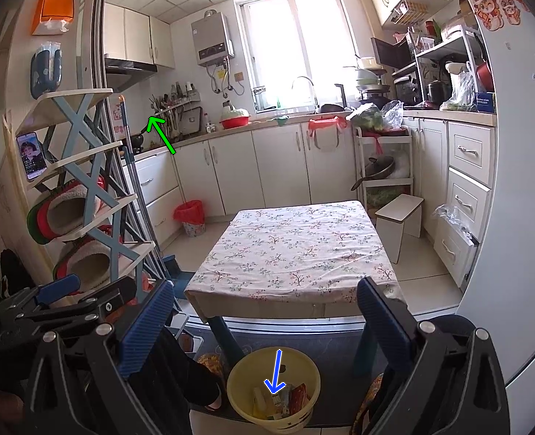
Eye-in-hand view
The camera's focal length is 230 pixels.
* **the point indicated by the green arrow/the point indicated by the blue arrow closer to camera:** the point indicated by the blue arrow
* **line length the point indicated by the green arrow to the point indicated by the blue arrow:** 8 feet
